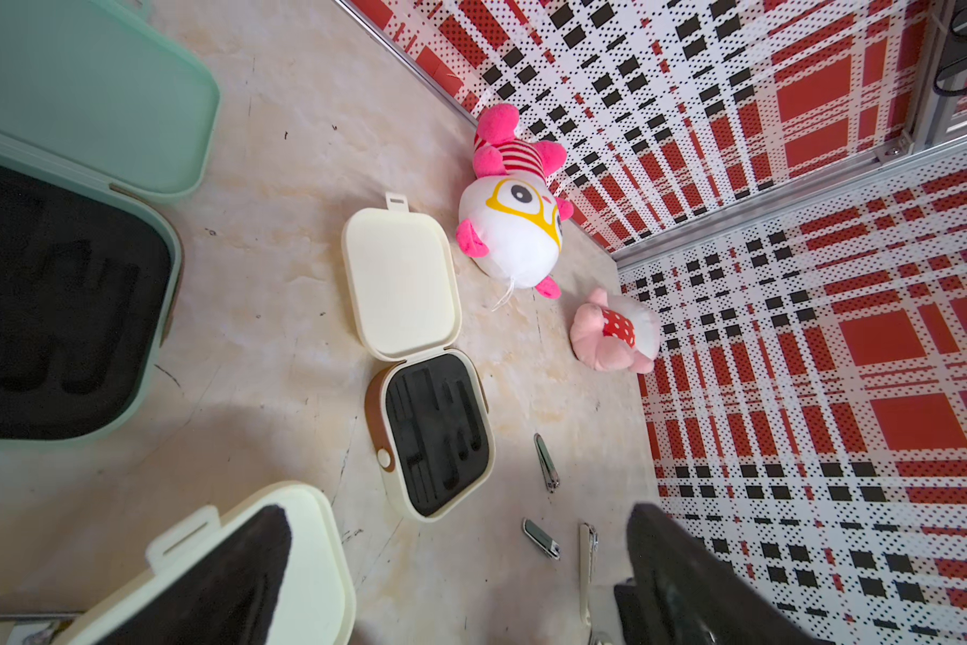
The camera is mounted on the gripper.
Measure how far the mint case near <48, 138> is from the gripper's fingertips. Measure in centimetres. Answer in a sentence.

The mint case near <48, 138> lies roughly 22.8 cm from the fingertips.

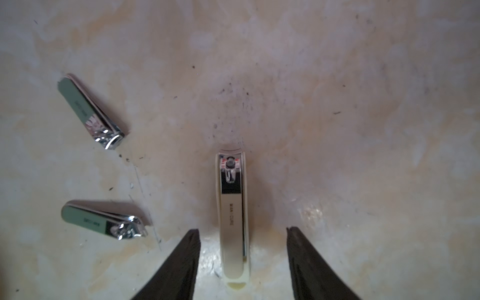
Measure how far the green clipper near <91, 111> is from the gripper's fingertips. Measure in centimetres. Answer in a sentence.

The green clipper near <91, 111> lies roughly 12.5 cm from the fingertips.

